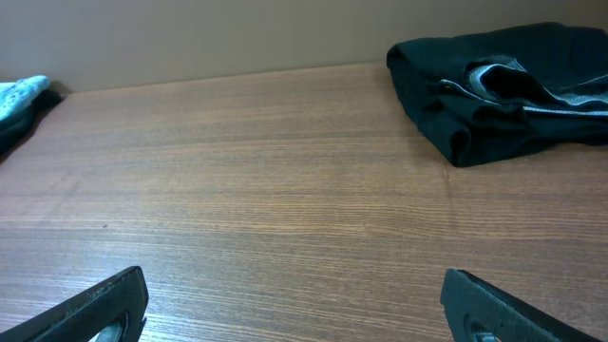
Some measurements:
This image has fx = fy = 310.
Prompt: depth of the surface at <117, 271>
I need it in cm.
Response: Roughly 27.6 cm.

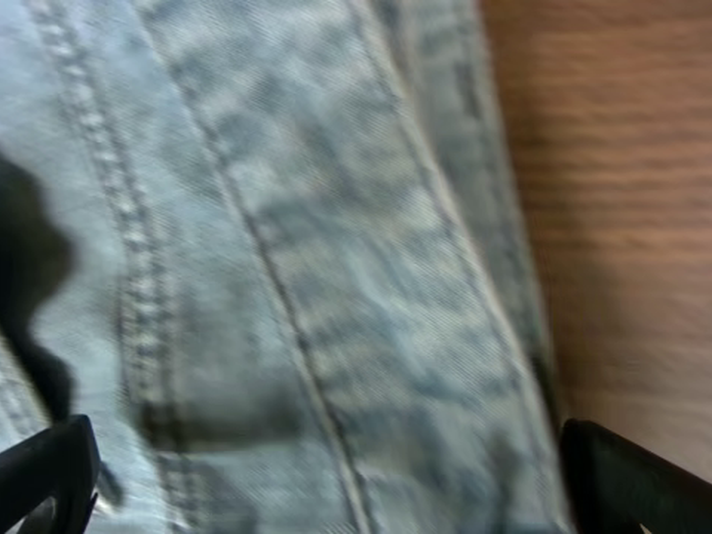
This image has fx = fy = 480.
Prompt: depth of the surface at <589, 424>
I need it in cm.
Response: Roughly 9.1 cm.

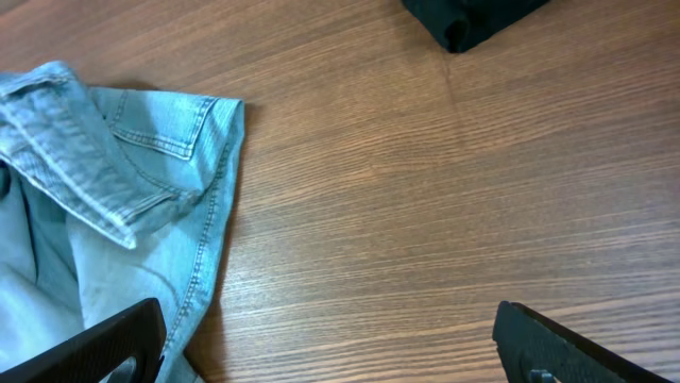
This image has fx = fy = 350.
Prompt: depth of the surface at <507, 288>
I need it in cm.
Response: Roughly 24.2 cm.

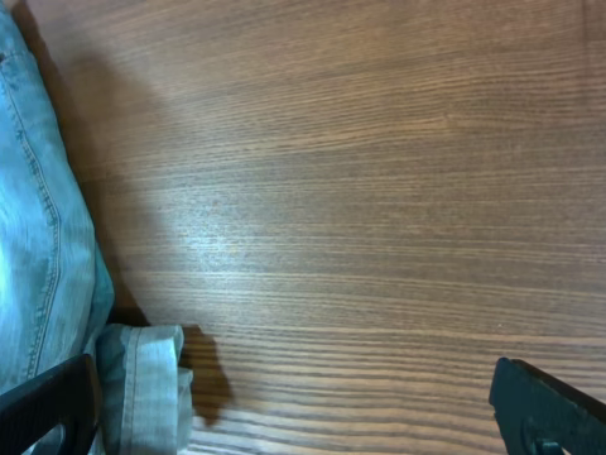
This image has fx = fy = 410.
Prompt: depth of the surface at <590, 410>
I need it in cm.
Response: Roughly 6.8 cm.

